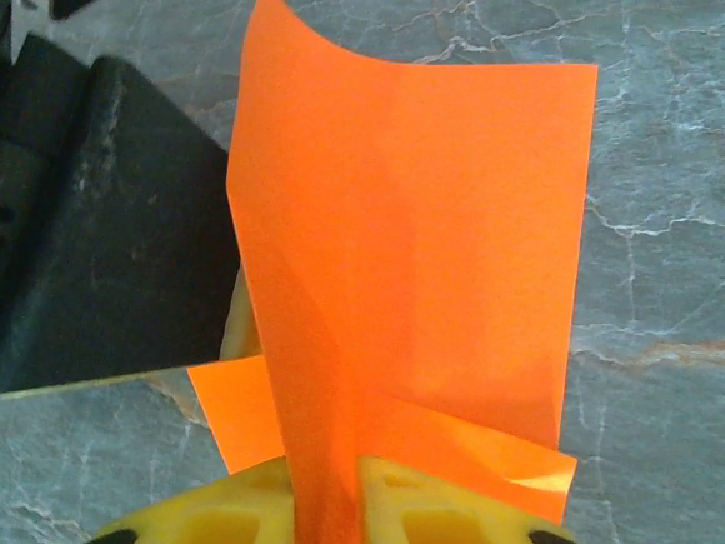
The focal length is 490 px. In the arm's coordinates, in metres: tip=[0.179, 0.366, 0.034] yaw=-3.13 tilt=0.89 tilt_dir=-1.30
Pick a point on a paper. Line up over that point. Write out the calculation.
Paper: pixel (406, 196)
Where the gripper would land: (332, 479)
Gap right in the picture ≈ 0.017 m
Gap up in the picture ≈ 0.071 m
Picture right, in the arm's axes = (cos(yaw), sin(yaw)) = (cos(-3.13), sin(-3.13)) = (-1.000, -0.012)
Picture up, in the arm's axes = (-sin(yaw), cos(yaw)) = (0.012, -1.000)
Move = gap right · picture right + gap up · picture up = 0.017 · (-1.000, -0.012) + 0.071 · (0.012, -1.000) = (-0.016, -0.071) m
Goal = tip + move = (0.179, 0.366) + (-0.016, -0.071) = (0.163, 0.295) m
Length of the move = √((-0.016)² + (-0.071)²) = 0.073 m
Already lined up (within 0.02 m)? 0.073 ≥ 0.02, so no
